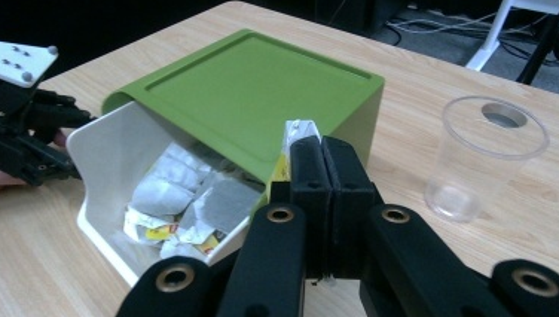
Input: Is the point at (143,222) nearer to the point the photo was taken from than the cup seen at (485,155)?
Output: No
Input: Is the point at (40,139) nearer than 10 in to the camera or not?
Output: No
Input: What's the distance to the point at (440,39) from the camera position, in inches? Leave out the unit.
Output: 70.9
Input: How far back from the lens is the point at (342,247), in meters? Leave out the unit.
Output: 0.081
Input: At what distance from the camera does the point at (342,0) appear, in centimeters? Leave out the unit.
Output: 149.0
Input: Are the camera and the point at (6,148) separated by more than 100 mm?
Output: Yes
